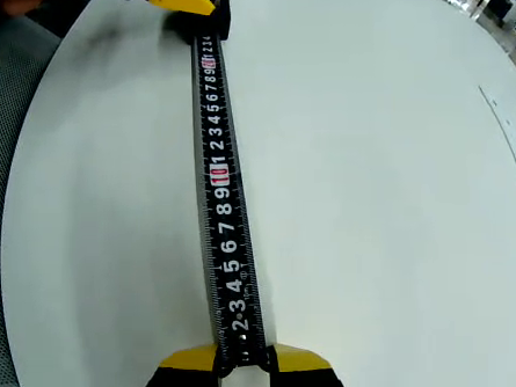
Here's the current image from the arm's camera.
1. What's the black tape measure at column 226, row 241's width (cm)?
2.2 centimetres.
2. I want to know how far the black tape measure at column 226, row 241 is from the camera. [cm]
12.2 centimetres.
